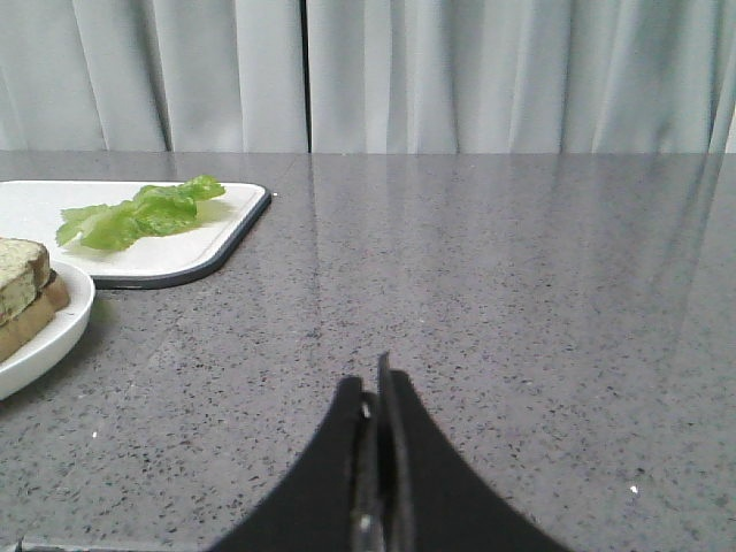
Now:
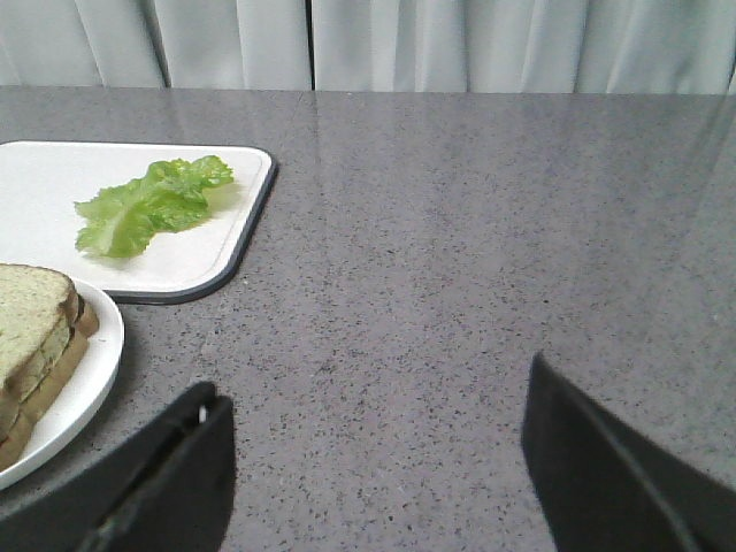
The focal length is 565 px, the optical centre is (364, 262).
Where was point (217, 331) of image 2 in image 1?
[197, 308]
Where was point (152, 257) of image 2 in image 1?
[135, 252]
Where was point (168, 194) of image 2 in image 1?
[158, 203]
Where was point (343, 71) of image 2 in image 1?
[338, 138]
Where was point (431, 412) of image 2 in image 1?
[429, 367]
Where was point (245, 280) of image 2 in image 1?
[230, 272]
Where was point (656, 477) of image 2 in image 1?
on the gripper
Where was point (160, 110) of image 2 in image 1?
[159, 165]
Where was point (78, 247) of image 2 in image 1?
[59, 242]
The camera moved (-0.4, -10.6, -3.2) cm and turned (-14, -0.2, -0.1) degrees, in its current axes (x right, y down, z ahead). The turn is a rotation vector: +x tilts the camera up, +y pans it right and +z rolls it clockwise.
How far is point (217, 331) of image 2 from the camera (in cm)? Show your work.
In image 1: (197, 308)
Lens distortion: small
Without the rotation = (197, 308) rotated by (14, 0.2, 0.1) degrees = (198, 169)
Shift in y = 169 - 331 = -162 px
Pixels from centre = 169 - 262 = -93 px
Depth = (focal length × move down - pixels from centre × move ahead) / shift = (565 × (-10.6) - (-93) × (-3.2)) / (-162) = (-5989 - 297.6) / (-162) = -6286.6 / (-162) = 38.8 cm
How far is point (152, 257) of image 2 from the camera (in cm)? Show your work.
In image 1: (135, 252)
Lens distortion: small
Without the rotation = (135, 252) rotated by (14, 0.2, 0.1) degrees = (129, 110)
Shift in y = 110 - 257 = -147 px
Pixels from centre = 110 - 262 = -152 px
Depth = (focal length × move down - pixels from centre × move ahead) / shift = (565 × (-10.6) - (-152) × (-3.2)) / (-147) = (-5989 - 486.4) / (-147) = -6475.4 / (-147) = 44.1 cm
